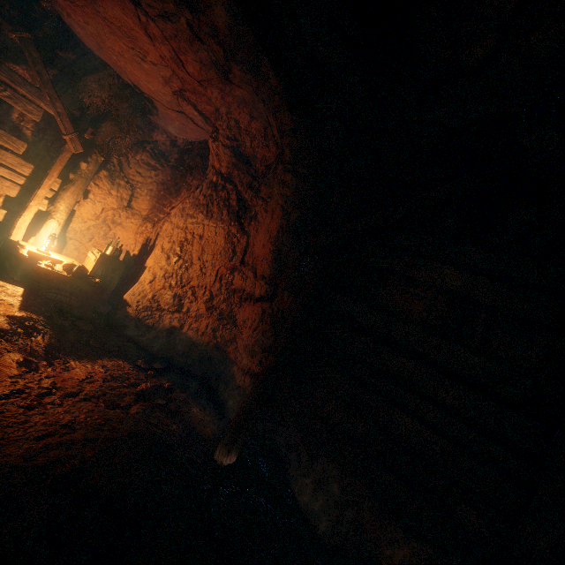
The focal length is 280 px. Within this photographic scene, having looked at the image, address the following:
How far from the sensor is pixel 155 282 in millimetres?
5688

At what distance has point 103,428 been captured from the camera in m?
2.76

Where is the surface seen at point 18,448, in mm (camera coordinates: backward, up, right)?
(-2203, -1291, -2062)

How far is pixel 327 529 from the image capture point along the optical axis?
115 inches

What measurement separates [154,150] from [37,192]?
298 centimetres

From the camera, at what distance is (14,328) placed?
3529 mm

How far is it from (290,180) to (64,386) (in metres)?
3.87

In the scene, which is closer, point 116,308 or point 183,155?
point 116,308

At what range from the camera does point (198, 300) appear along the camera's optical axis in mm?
5289

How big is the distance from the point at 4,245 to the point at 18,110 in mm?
2597

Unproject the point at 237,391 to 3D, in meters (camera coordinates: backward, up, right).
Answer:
(-4.37, -1.69, -0.69)

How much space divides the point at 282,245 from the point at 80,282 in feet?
13.1

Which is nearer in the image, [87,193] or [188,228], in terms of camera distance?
[188,228]

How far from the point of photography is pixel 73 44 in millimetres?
5449

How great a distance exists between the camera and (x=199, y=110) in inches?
222

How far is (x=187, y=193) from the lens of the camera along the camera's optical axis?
21.6 feet

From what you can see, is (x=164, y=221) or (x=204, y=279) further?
(x=164, y=221)

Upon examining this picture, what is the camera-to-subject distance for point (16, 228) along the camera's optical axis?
18.1ft

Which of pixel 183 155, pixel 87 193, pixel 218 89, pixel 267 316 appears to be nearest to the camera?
pixel 267 316

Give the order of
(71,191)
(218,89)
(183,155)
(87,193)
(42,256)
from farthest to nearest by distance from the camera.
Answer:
(183,155)
(87,193)
(71,191)
(42,256)
(218,89)

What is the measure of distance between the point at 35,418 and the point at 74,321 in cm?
244

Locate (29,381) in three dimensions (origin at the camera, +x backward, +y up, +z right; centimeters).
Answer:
(-307, -108, -275)

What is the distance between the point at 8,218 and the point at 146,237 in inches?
97.7
